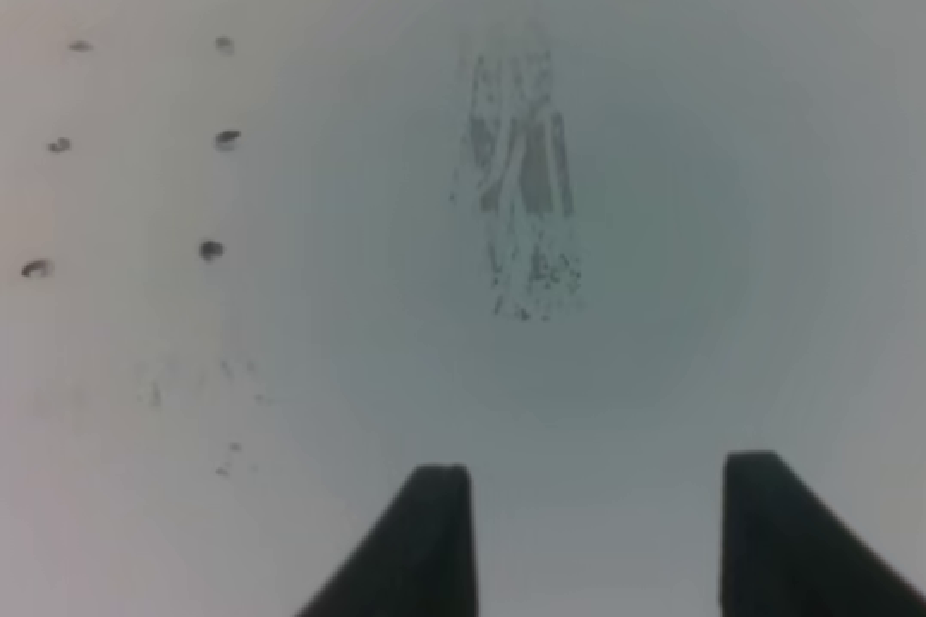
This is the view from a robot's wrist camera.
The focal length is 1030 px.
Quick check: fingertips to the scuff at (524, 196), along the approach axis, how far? Roughly 34.7 cm.
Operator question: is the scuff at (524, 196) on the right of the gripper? No.
